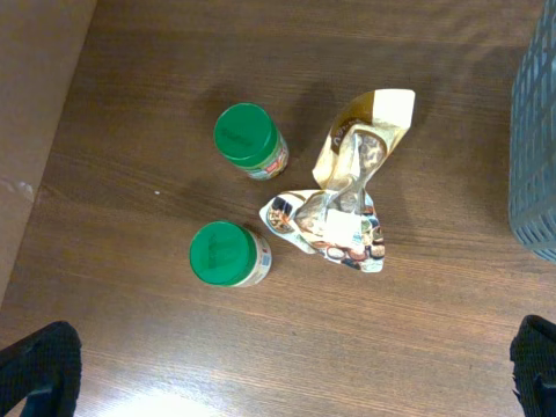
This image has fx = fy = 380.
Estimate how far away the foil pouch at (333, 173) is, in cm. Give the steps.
Actual size: about 16.2 cm
Opposite edges: (318, 253), (347, 106)
Size in pixels = sqrt((347 - 318)^2 + (253 - 106)^2) = 150 px
Distance = focal length * actual size / size in pixels = 380 * 16.2 / 150 = 41.0 cm
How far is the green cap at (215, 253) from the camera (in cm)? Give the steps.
Actual size: about 6.8 cm
Opposite edges: (190, 253), (256, 253)
Size in pixels = 256 - 190 = 66 px
Distance = focal length * actual size / size in pixels = 380 * 6.8 / 66 = 39.2 cm
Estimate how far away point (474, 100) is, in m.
0.46
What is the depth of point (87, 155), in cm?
53.6
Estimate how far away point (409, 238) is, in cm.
43.5
